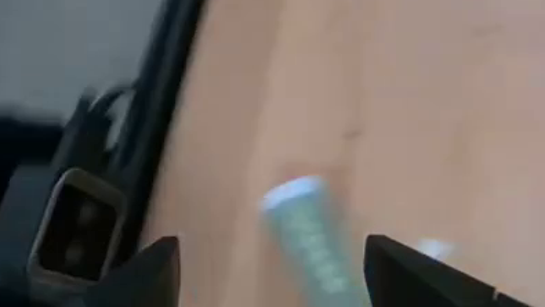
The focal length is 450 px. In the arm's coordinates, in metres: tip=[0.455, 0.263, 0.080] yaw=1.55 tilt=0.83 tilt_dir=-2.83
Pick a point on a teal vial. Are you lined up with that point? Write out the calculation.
Teal vial: at (318, 264)
Where the gripper would land if it went straight down: (332, 304)
Gap right in the image ≈ -0.004 m
Gap up in the image ≈ 0.016 m
Image right, in the arm's axes = (cos(yaw), sin(yaw)) = (cos(1.55), sin(1.55)) = (0.021, 1.000)
Image up, in the arm's axes = (-sin(yaw), cos(yaw)) = (-1.000, 0.021)
Move = gap right × image right + gap up × image up = -0.004 × (0.021, 1.000) + 0.016 × (-1.000, 0.021) = (-0.016, -0.004) m
Goal = tip + move = (0.455, 0.263) + (-0.016, -0.004) = (0.439, 0.259) m
Length of the move = √((-0.016)² + (-0.004)²) = 0.016 m
Lined up (within 0.02 m)? 0.016 < 0.02, so yes
